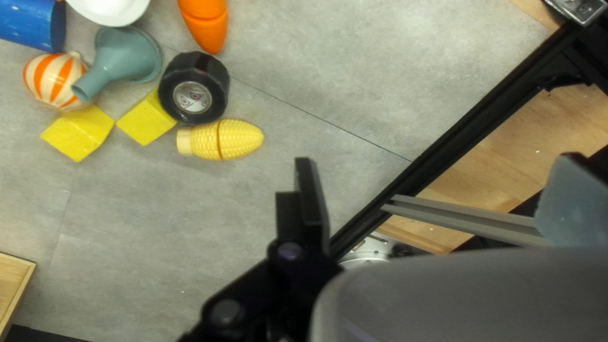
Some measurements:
Q1. I need to know which of the tape roll seen at <194, 90> and the surface at <483, 187> is farther from the camera.
A1. the surface at <483, 187>

Q2. From the camera's point of view, is the striped ball seen at <54, 77> or the surface at <187, 124> farther away?
A2. the surface at <187, 124>

Q3. Let me know the depth of the toy corn seen at <218, 139>.
A3. approximately 36.3 centimetres

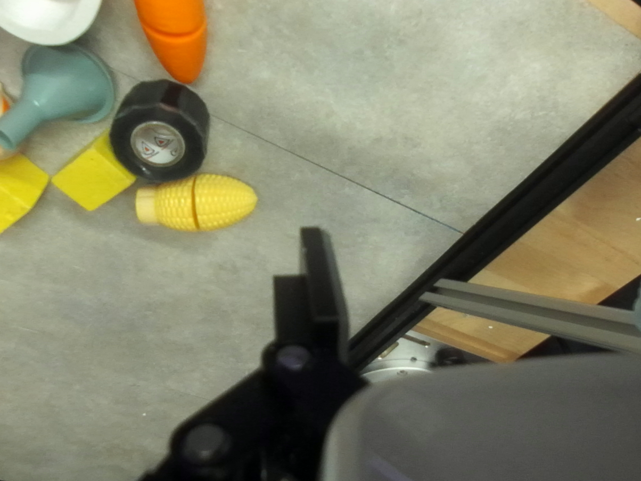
Q4. I need to know which of the surface at <554, 458> and the surface at <415, 22> is farther from the camera.
A4. the surface at <415, 22>

Q5. From the camera's point of view, is the surface at <580, 116> or the carrot seen at <172, 15> farther away?
A5. the surface at <580, 116>

Q6. Let me know the depth of the surface at <115, 329>.
A6. approximately 50.8 centimetres

